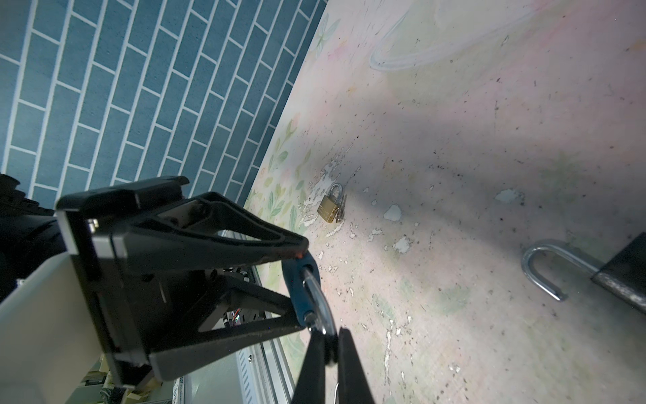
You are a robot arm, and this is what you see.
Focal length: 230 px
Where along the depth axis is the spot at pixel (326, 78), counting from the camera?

18 inches

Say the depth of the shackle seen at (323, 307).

4 inches

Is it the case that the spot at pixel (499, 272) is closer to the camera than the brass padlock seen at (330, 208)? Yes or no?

yes

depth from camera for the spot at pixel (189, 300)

5 inches

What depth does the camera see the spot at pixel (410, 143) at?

10 inches

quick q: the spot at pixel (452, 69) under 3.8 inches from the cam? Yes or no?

no

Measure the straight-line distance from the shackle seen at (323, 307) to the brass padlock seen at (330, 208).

9 inches

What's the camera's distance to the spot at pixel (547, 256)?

6 inches

